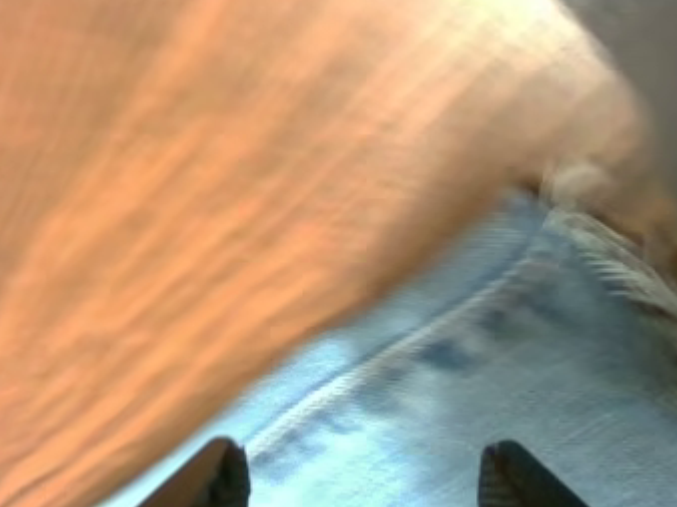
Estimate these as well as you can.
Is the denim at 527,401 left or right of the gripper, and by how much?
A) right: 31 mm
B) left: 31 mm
A
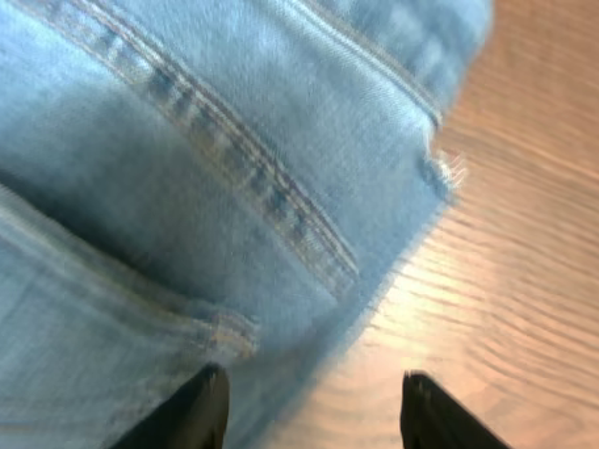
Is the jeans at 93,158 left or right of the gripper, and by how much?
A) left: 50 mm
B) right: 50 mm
A
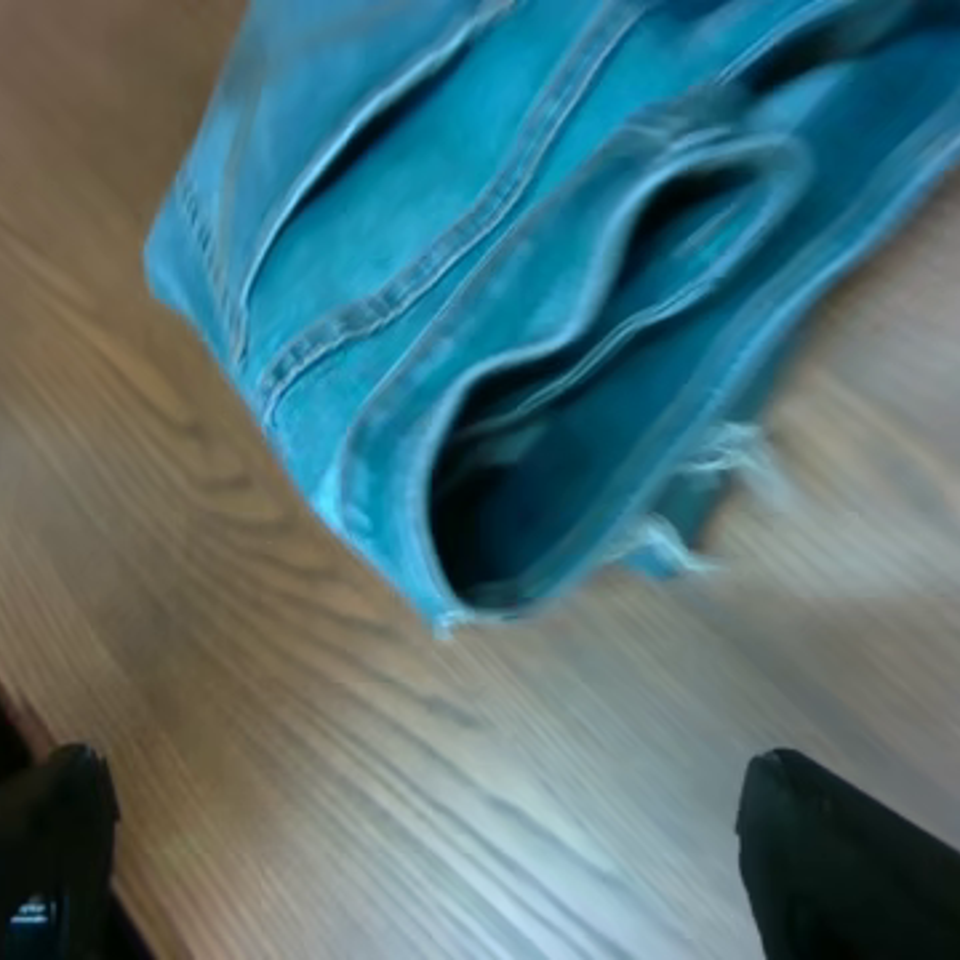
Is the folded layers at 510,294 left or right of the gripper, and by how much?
right: 19 mm
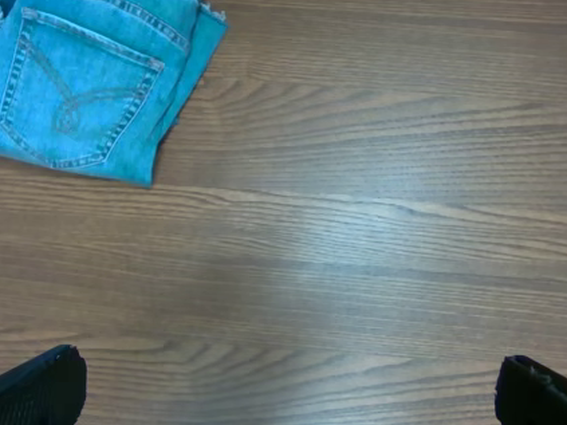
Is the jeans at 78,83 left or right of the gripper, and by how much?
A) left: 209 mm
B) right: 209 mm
A
